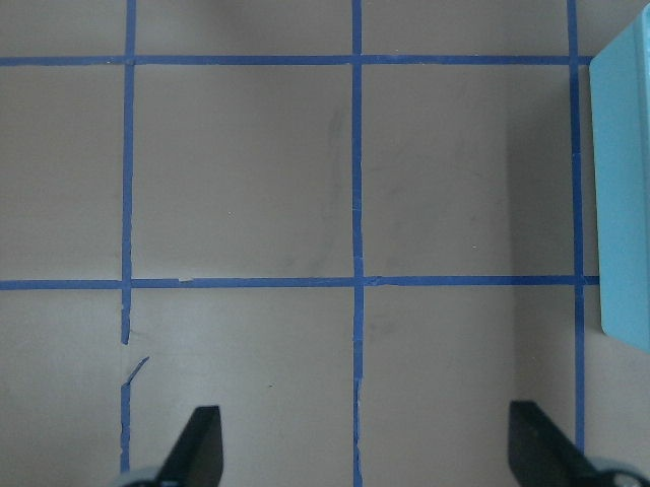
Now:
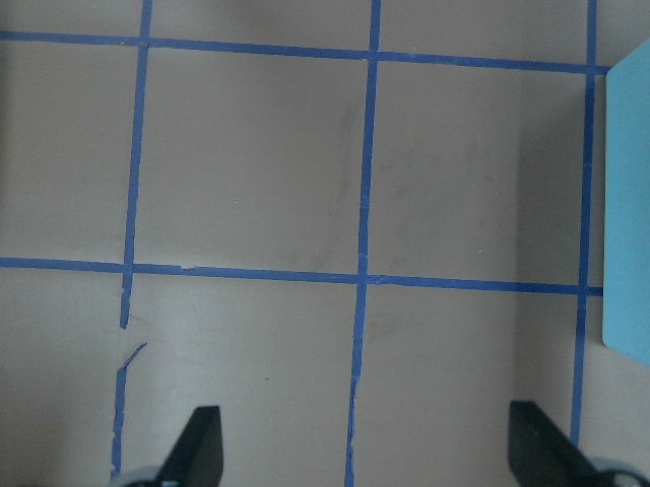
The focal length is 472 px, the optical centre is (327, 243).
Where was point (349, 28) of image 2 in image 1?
[332, 34]
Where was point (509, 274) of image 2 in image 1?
[504, 268]
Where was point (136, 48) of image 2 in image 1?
[122, 66]
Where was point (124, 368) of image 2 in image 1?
[128, 384]
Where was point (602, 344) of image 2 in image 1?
[602, 332]
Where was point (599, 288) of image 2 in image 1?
[596, 277]
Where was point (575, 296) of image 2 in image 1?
[572, 286]
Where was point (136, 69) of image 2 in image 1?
[123, 87]
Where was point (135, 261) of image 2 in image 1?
[133, 276]
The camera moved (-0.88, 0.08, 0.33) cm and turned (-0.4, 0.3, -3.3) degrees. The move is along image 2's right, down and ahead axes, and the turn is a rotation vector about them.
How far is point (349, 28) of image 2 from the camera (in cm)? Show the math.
Same point in image 1: (332, 34)
Lens distortion: small
With the camera's turn undone = (332, 34) rotated by (0.4, -0.3, 3.3) degrees = (342, 31)
Disparity in x = 342 - 349 = -7 px, too small to triangulate
Estimated depth ≈ 50.6 cm
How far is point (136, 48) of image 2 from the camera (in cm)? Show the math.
Same point in image 1: (122, 66)
Lens distortion: small
With the camera's turn undone = (122, 66) rotated by (0.4, -0.3, 3.3) degrees = (129, 50)
Disparity in x = 129 - 136 = -7 px, too small to triangulate
Estimated depth ≈ 50.1 cm
